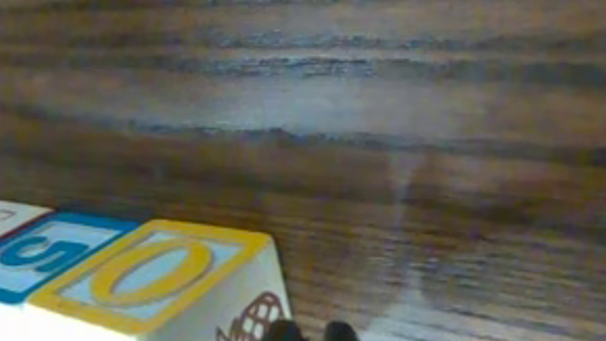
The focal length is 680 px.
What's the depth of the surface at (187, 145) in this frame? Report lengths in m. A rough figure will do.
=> About 0.12 metres
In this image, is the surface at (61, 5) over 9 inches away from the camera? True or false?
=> False
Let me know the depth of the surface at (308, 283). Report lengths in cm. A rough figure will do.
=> About 11 centimetres
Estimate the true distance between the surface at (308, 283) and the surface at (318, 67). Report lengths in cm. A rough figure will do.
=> About 4 centimetres
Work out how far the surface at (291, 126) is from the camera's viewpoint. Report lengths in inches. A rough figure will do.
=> About 4 inches
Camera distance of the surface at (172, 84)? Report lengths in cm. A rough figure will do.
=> About 11 centimetres
